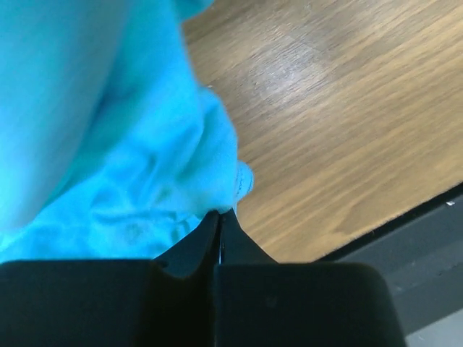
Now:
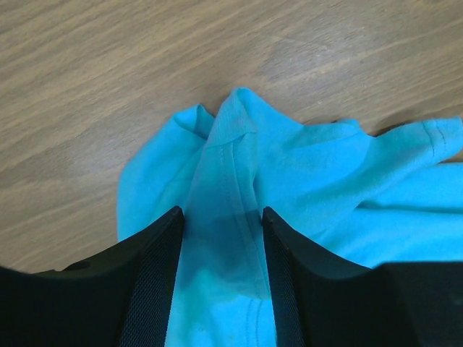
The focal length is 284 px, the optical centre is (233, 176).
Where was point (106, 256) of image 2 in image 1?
on the gripper
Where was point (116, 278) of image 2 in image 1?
on the gripper
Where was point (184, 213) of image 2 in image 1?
moved
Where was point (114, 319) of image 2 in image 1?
on the gripper
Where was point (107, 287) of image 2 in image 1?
on the gripper
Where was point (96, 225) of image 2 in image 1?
out of view
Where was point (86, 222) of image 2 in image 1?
out of view
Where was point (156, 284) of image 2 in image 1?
on the gripper
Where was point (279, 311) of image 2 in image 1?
on the gripper
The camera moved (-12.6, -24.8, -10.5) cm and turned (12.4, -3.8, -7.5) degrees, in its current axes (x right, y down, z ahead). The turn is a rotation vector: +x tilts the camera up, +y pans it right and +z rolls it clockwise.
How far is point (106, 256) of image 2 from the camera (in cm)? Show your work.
Match in image 1: it moves with the camera, so can't triangulate
Estimated depth ≈ 8.2 cm
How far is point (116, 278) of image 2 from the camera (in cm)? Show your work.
Match in image 1: it moves with the camera, so can't triangulate
Estimated depth ≈ 6.5 cm
